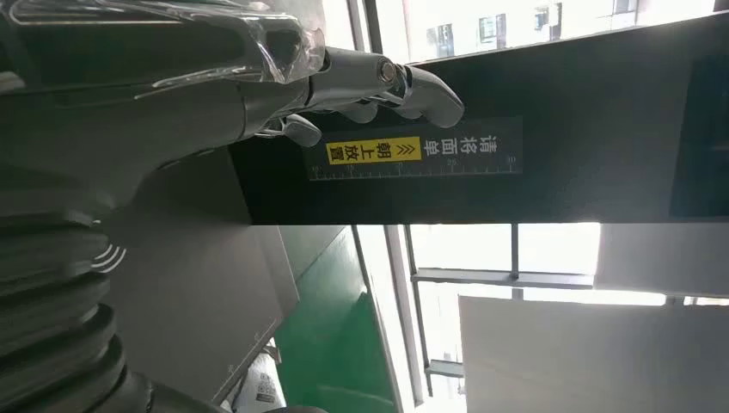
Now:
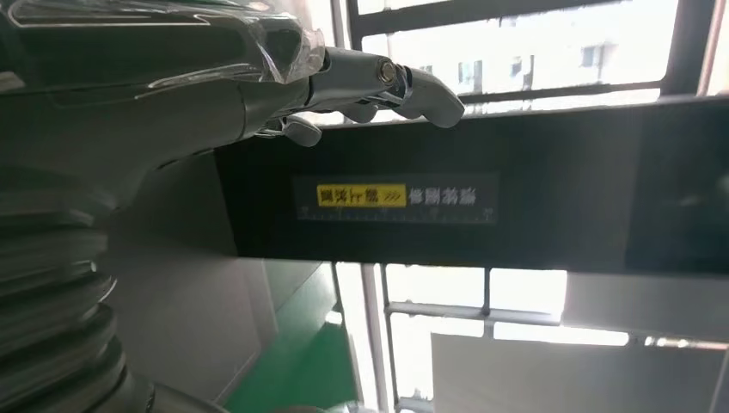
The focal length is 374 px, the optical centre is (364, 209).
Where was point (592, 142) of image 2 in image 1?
[631, 71]
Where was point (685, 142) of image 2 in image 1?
out of view
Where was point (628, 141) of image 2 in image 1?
[676, 66]
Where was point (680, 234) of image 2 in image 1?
out of view
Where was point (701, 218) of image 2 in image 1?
out of view
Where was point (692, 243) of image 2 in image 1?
out of view
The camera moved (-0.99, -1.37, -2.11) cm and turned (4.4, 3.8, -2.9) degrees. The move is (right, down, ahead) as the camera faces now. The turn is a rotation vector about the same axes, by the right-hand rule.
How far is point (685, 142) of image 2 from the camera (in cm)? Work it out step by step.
Match in image 1: out of view, so can't triangulate
Depth by eye ≈ 28.8 cm
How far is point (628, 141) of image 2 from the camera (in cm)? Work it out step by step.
Match in image 1: (676, 66)
Lens distortion: small
With the camera's turn undone = (676, 66) rotated by (-4.4, -3.8, 2.9) degrees = (635, 118)
Shift in y = 118 - 141 = -23 px
Pixels from centre = 118 - 209 = -91 px
Depth = (focal length × move down - pixels from centre × move ahead) / shift = (374 × (-1.37) - (-91) × (-2.11)) / (-23) = (-512.38 - 192.01) / (-23) = -704.39 / (-23) = 30.6 cm
